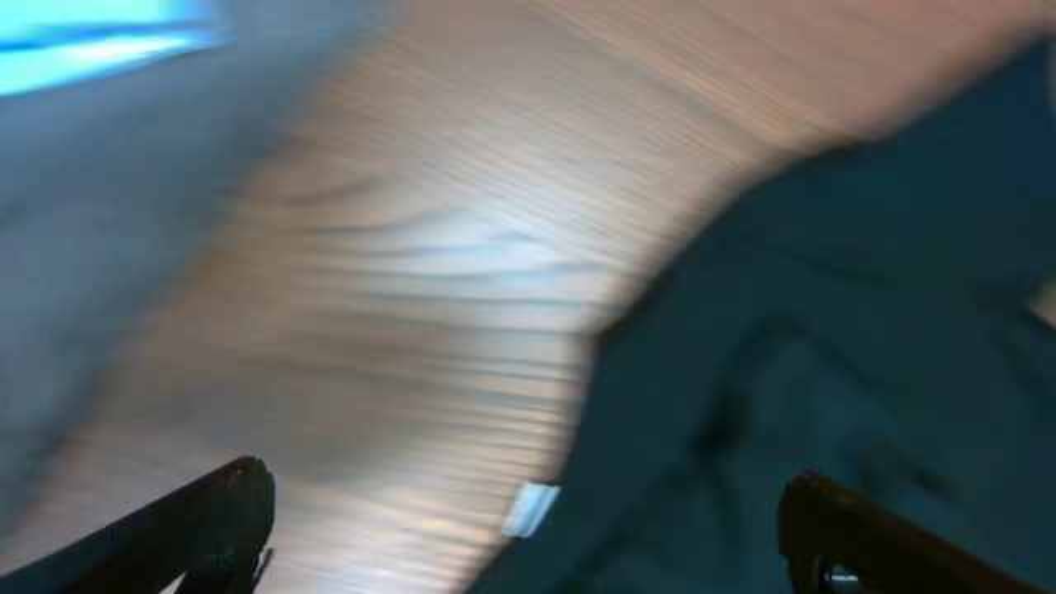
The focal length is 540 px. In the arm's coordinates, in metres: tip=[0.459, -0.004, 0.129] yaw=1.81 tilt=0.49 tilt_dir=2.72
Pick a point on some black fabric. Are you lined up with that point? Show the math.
Black fabric: at (830, 347)
Where the gripper would land: (427, 354)
Error right in the image ≈ 0.211 m
Error up in the image ≈ -0.005 m
Image right, in the arm's axes = (cos(yaw), sin(yaw)) = (cos(1.81), sin(1.81)) = (-0.237, 0.972)
Image up, in the arm's axes = (-sin(yaw), cos(yaw)) = (-0.972, -0.237)
Move = error right × image right + error up × image up = 0.211 × (-0.237, 0.972) + (-0.005) × (-0.972, -0.237) = (-0.045, 0.206) m
Target = tip + move = (0.459, -0.004) + (-0.045, 0.206) = (0.414, 0.202) m
Distance to move = √((-0.045)² + 0.206²) = 0.211 m
Lined up (within 0.02 m)? 0.211 ≥ 0.02, so no
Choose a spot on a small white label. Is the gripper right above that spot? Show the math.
Small white label: at (537, 495)
Where the gripper would land: (427, 354)
Error right in the image ≈ 0.048 m
Error up in the image ≈ -0.067 m
Image right, in the arm's axes = (cos(yaw), sin(yaw)) = (cos(1.81), sin(1.81)) = (-0.237, 0.972)
Image up, in the arm's axes = (-sin(yaw), cos(yaw)) = (-0.972, -0.237)
Move = error right × image right + error up × image up = 0.048 × (-0.237, 0.972) + (-0.067) × (-0.972, -0.237) = (0.054, 0.063) m
Target = tip + move = (0.459, -0.004) + (0.054, 0.063) = (0.513, 0.059) m
Distance to move = √(0.054² + 0.063²) = 0.083 m
Lined up (within 0.02 m)? 0.083 ≥ 0.02, so no
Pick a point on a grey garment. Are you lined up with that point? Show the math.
Grey garment: at (129, 147)
Where the gripper would land: (427, 354)
Error right in the image ≈ -0.104 m
Error up in the image ≈ 0.078 m
Image right, in the arm's axes = (cos(yaw), sin(yaw)) = (cos(1.81), sin(1.81)) = (-0.237, 0.972)
Image up, in the arm's axes = (-sin(yaw), cos(yaw)) = (-0.972, -0.237)
Move = error right × image right + error up × image up = -0.104 × (-0.237, 0.972) + 0.078 × (-0.972, -0.237) = (-0.051, -0.120) m
Target = tip + move = (0.459, -0.004) + (-0.051, -0.120) = (0.408, -0.124) m
Distance to move = √((-0.051)² + (-0.120)²) = 0.130 m
Lined up (within 0.02 m)? 0.130 ≥ 0.02, so no
